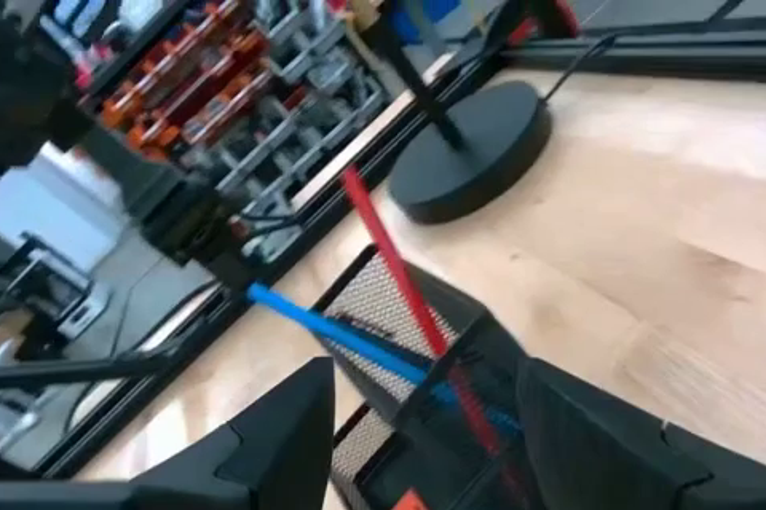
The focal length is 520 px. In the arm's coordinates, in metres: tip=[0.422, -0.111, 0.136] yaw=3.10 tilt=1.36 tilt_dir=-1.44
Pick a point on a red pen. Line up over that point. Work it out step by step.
Red pen: at (415, 297)
Spot straight below the gripper: below the picture
Gap right in the picture ≈ -0.029 m
Gap up in the picture ≈ 0.099 m
Picture right, in the arm's axes = (cos(yaw), sin(yaw)) = (cos(3.10), sin(3.10)) = (-0.999, 0.042)
Picture up, in the arm's axes = (-sin(yaw), cos(yaw)) = (-0.042, -0.999)
Move = gap right · picture right + gap up · picture up = -0.029 · (-0.999, 0.042) + 0.099 · (-0.042, -0.999) = (0.025, -0.100) m
Goal = tip + move = (0.422, -0.111) + (0.025, -0.100) = (0.447, -0.211) m
Length of the move = √(0.025² + (-0.100)²) = 0.103 m
Lined up before moving (within 0.02 m)? 0.103 ≥ 0.02, so no
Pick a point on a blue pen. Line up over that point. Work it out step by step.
Blue pen: at (324, 327)
Spot straight below the gripper: below the picture
Gap right in the picture ≈ -0.074 m
Gap up in the picture ≈ 0.106 m
Picture right, in the arm's axes = (cos(yaw), sin(yaw)) = (cos(3.10), sin(3.10)) = (-0.999, 0.042)
Picture up, in the arm's axes = (-sin(yaw), cos(yaw)) = (-0.042, -0.999)
Move = gap right · picture right + gap up · picture up = -0.074 · (-0.999, 0.042) + 0.106 · (-0.042, -0.999) = (0.069, -0.109) m
Goal = tip + move = (0.422, -0.111) + (0.069, -0.109) = (0.491, -0.220) m
Length of the move = √(0.069² + (-0.109)²) = 0.129 m
Lined up before moving (within 0.02 m)? 0.129 ≥ 0.02, so no
